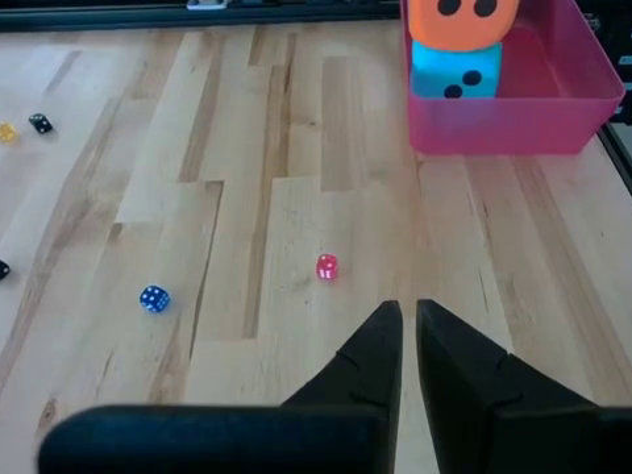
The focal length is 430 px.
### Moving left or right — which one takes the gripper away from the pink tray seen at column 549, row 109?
Left

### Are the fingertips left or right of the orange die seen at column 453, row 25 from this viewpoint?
Left

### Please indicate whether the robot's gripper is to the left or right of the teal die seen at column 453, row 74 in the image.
Left

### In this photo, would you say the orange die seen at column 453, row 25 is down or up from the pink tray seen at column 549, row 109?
Up

